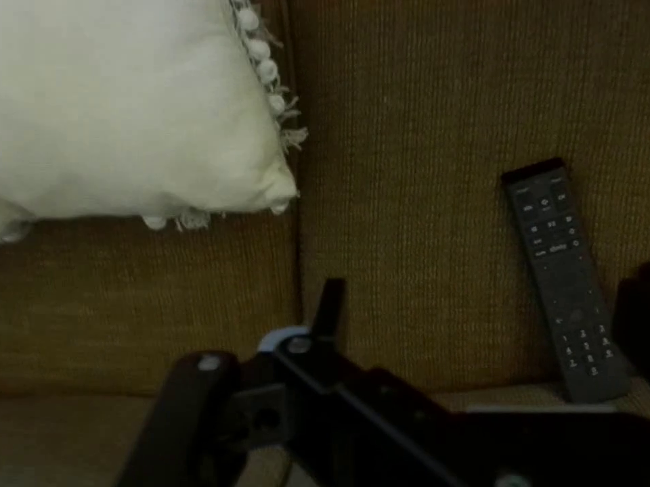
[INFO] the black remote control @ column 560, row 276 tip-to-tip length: 17.9 centimeters
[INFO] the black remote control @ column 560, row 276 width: 4.5 centimeters
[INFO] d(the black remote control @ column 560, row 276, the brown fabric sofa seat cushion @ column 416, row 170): 13.3 centimeters
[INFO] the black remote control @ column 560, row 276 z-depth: 35.9 centimeters
